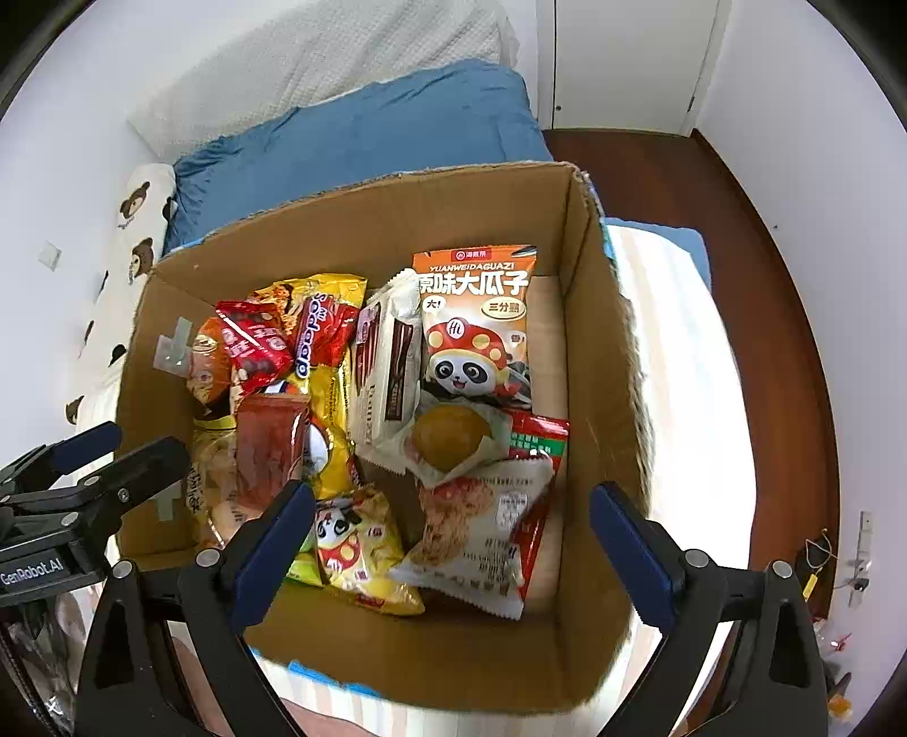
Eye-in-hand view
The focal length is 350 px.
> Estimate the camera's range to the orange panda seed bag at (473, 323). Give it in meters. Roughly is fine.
0.20
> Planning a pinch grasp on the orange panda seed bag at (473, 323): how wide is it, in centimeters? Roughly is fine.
6
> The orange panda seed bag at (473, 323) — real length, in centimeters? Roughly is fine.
9
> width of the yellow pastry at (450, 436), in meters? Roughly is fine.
0.04
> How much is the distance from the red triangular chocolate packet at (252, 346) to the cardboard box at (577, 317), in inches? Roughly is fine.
8
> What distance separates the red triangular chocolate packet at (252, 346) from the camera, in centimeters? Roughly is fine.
20
